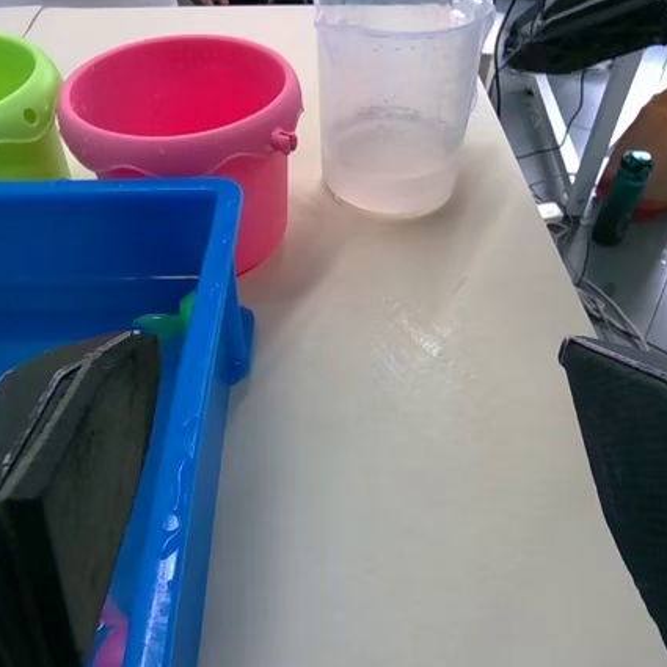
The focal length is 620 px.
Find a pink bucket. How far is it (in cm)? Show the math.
Position in the image: (185, 104)
Endpoints: (101, 55), (286, 183)
Apparent size = sqrt((286 - 101)**2 + (183 - 55)**2) = 225 px
True size ~ 12.1 cm
Distance from the camera = focal length * true size / apparent size = 620 * 12.1 / 225 = 33.3 cm
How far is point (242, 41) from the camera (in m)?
0.353
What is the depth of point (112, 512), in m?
0.074
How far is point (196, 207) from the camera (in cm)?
26.9
